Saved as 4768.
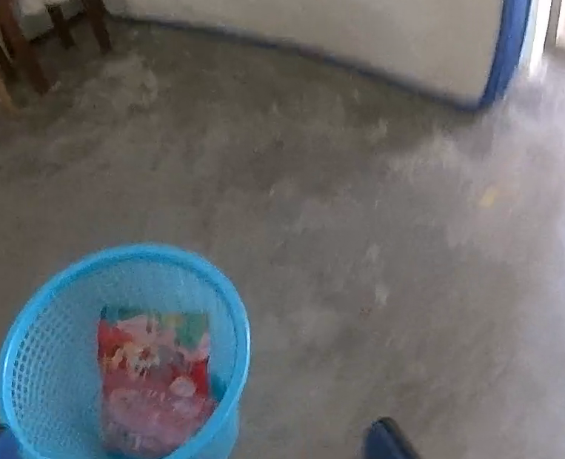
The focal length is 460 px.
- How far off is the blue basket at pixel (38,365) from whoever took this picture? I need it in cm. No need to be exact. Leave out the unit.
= 41
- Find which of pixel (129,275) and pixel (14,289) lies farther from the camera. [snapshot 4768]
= pixel (14,289)
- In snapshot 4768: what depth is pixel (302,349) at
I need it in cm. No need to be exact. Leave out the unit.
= 60
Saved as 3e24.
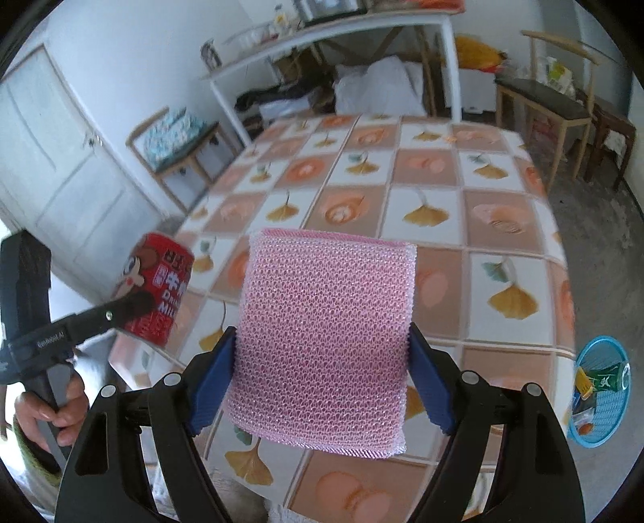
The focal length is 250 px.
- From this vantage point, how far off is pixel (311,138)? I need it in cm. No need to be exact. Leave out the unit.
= 47
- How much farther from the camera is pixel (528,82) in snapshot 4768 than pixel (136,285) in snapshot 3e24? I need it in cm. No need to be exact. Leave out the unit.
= 91
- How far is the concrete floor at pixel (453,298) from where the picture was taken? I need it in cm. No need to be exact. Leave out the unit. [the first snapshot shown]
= 64
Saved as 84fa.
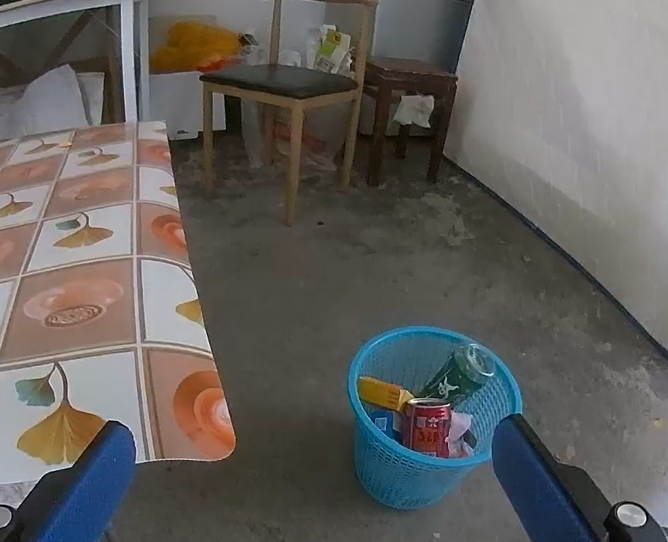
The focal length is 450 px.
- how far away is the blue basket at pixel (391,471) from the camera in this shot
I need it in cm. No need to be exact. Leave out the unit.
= 55
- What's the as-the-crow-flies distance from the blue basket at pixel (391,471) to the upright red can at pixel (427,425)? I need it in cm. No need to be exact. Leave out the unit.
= 8
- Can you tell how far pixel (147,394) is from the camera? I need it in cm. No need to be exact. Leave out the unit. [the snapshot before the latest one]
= 6
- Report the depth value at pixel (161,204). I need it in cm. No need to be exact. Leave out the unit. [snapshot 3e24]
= 150
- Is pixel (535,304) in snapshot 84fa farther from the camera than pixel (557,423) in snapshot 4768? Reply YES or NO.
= YES
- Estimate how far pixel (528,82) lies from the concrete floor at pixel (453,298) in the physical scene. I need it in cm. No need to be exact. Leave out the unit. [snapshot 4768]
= 78
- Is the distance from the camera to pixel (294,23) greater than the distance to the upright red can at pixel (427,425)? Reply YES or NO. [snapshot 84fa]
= YES
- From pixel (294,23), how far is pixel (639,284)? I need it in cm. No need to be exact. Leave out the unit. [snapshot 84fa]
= 209
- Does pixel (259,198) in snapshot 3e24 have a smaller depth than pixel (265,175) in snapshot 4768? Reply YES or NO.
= YES
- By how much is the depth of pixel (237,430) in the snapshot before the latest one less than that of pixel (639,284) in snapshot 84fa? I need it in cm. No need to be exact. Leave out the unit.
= 92
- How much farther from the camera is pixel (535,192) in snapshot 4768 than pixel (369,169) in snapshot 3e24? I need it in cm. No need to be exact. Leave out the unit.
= 44
